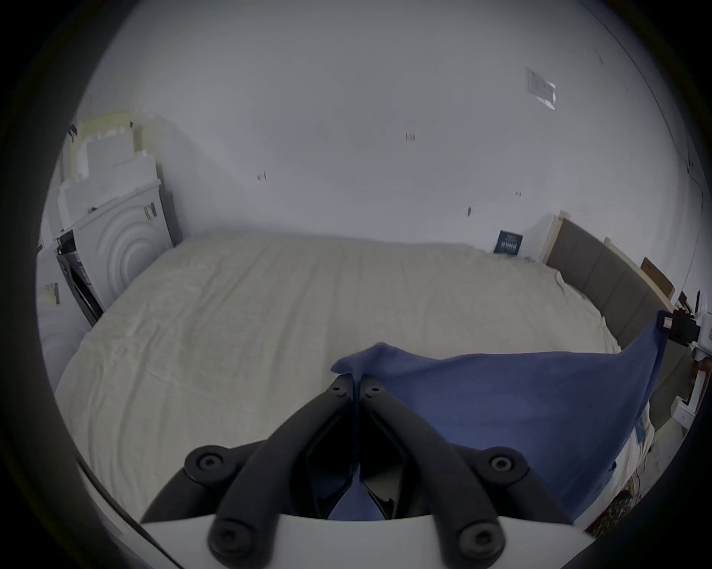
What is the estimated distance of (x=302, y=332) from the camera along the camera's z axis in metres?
0.46

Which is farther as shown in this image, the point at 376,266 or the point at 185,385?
the point at 376,266

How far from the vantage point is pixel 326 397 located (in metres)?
0.09

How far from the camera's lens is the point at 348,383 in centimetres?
9.9

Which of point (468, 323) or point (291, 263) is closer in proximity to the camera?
point (468, 323)

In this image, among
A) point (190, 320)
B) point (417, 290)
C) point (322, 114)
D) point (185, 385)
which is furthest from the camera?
point (322, 114)

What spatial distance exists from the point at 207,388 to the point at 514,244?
141.4 cm

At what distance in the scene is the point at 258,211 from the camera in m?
0.92

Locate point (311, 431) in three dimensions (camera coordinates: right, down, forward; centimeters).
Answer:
(-1.6, 5.2, 6.1)

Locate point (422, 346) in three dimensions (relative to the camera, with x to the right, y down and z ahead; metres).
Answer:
(0.148, 0.139, 0.448)

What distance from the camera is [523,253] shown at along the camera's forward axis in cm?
98.1

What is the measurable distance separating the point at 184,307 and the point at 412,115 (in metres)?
1.06

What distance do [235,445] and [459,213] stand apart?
1.13 metres

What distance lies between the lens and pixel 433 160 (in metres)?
0.76

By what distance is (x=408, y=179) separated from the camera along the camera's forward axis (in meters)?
0.82

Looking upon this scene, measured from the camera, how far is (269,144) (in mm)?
732

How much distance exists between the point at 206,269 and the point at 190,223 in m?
0.60

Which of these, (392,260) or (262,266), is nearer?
(262,266)

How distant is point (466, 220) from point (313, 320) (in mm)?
862

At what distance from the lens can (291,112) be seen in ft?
2.14

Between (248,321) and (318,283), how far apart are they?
0.23m

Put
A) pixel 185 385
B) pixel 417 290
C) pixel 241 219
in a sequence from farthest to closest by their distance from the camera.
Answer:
pixel 241 219 → pixel 417 290 → pixel 185 385

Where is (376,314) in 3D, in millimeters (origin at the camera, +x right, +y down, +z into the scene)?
(51, 74, 526)
